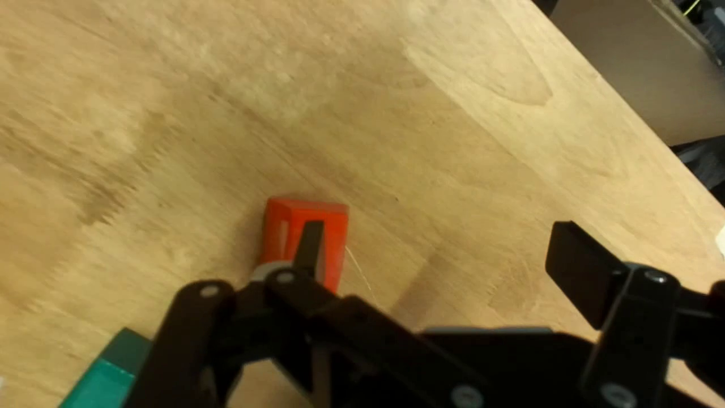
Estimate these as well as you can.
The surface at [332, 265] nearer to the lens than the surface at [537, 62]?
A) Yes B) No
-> A
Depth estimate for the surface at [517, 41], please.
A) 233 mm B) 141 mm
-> A
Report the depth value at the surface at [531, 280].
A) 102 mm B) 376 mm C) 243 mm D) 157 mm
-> C
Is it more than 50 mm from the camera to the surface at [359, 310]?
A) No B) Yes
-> B
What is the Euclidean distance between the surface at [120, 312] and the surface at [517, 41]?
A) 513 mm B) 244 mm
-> B
